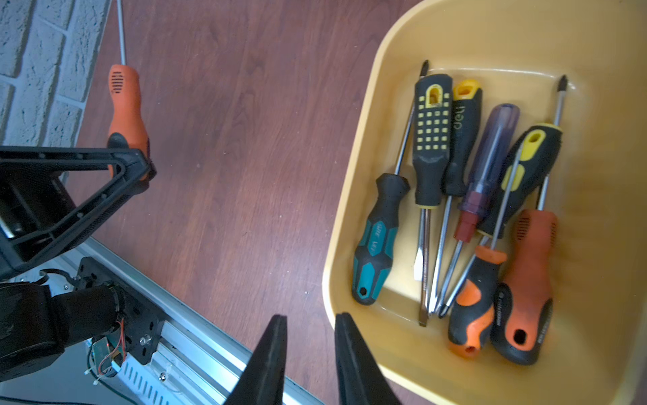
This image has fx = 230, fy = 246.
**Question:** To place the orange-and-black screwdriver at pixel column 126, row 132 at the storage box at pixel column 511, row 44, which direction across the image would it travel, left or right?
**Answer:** right

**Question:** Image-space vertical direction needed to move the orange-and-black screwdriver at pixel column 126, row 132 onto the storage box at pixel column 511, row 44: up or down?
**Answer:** up

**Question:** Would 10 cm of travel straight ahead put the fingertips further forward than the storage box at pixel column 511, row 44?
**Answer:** No

